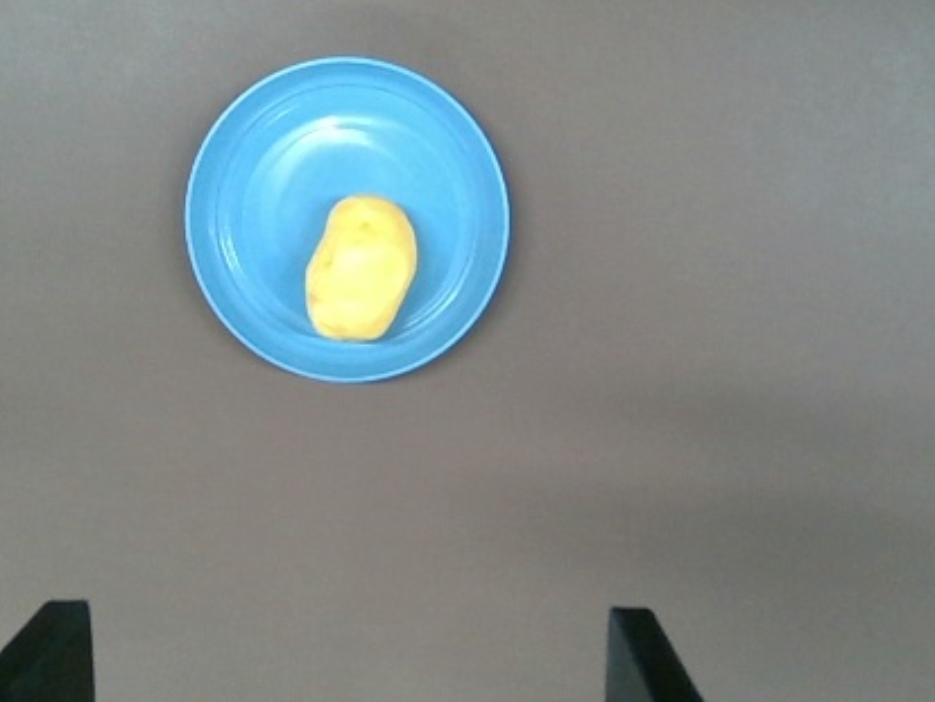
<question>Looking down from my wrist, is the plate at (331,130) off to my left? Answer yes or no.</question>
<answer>Yes.</answer>
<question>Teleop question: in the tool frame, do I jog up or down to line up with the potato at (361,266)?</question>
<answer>Up.</answer>
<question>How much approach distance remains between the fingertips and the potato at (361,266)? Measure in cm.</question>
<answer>~35.5 cm.</answer>
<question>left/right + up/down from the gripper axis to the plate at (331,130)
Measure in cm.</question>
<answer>3.7 cm to the left, 12.2 cm up.</answer>
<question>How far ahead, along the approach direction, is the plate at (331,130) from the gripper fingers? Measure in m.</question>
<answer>~0.390 m.</answer>
